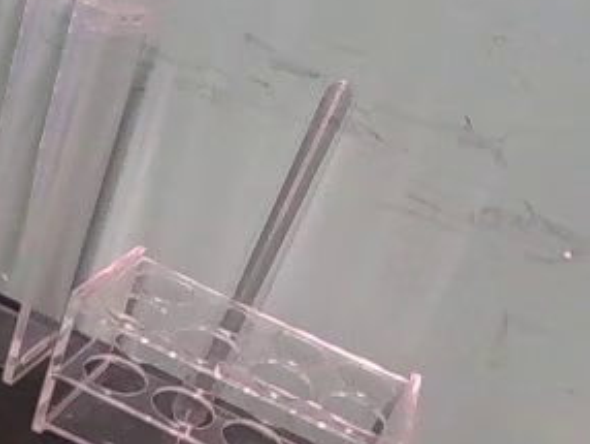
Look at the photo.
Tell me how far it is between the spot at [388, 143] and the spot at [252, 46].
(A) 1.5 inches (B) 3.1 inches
B
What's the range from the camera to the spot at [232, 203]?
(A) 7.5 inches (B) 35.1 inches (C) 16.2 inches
C
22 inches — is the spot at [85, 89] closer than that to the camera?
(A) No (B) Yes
B
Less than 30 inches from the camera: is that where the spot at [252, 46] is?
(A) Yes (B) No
A
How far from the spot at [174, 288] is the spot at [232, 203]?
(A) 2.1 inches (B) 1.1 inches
A
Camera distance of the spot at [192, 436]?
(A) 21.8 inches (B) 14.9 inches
B
